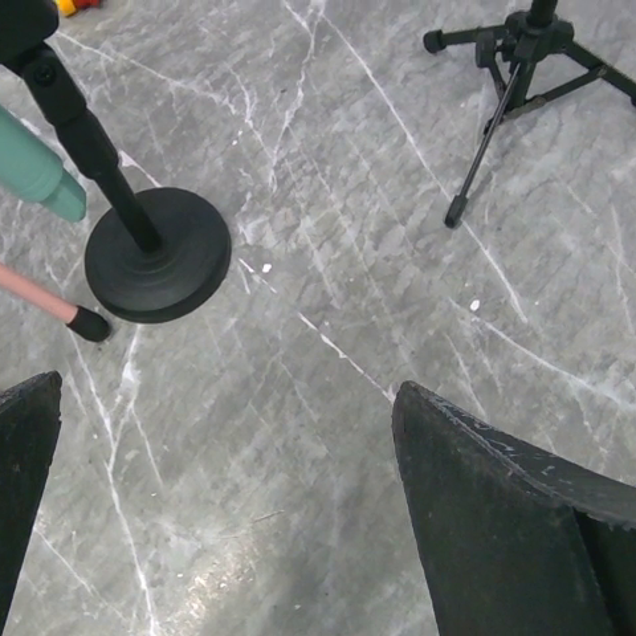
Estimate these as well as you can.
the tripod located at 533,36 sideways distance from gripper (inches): right 7.0
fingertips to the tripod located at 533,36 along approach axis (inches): 10.8
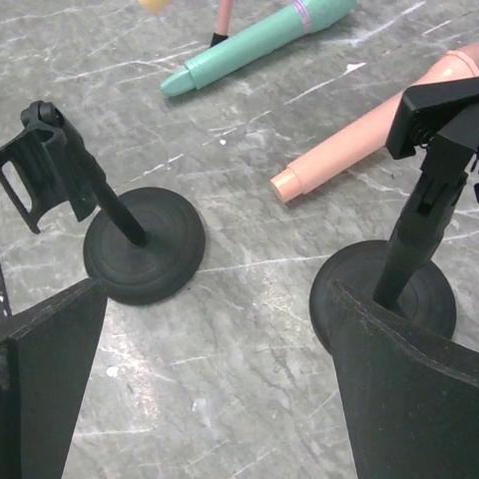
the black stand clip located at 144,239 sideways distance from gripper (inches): left 2.7
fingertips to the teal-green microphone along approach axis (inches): 15.6
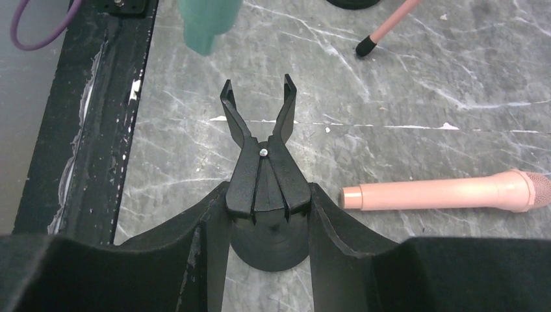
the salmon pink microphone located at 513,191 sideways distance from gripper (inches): right 10.5
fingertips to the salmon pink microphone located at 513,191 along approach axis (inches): 3.5
